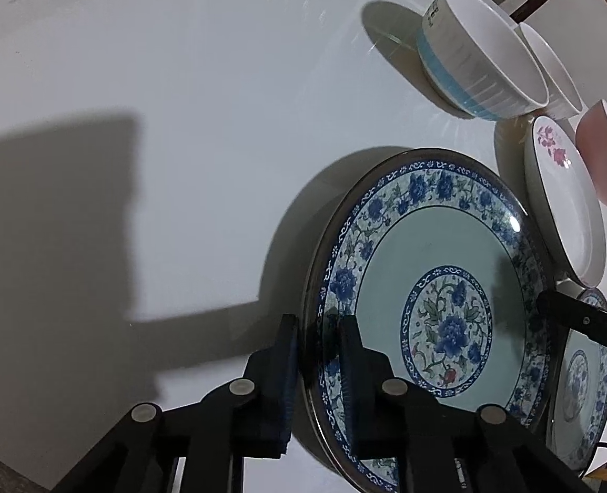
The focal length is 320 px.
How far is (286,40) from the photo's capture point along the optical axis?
16.9 cm

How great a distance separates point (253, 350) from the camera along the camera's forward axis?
0.414ft

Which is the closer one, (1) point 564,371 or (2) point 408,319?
(2) point 408,319

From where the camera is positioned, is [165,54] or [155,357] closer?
[155,357]

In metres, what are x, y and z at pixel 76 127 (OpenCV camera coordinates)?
(-0.106, -0.054, 0.116)

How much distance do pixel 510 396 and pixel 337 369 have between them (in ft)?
0.45

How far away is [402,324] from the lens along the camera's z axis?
0.485 feet

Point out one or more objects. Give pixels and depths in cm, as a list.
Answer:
- round white table (165, 94): 13.5 cm
- blue-floral plate (434, 305): 15.8 cm
- white rose plate (565, 199): 25.9 cm
- blue-banded bowl (475, 53): 14.7 cm

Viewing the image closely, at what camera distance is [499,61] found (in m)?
0.21

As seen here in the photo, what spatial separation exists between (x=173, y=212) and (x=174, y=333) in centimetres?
4.9

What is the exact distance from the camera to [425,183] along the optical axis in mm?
160

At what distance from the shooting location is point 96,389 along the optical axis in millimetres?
99

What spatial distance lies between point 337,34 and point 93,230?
0.19 m

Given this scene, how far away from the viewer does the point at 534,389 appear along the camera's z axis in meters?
0.16

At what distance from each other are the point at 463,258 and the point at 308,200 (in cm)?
9.6

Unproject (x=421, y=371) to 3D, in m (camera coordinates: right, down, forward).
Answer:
(0.058, 0.063, 0.146)

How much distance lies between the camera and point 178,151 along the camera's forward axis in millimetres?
132

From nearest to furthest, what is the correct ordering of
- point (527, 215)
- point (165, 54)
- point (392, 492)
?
point (392, 492) → point (165, 54) → point (527, 215)
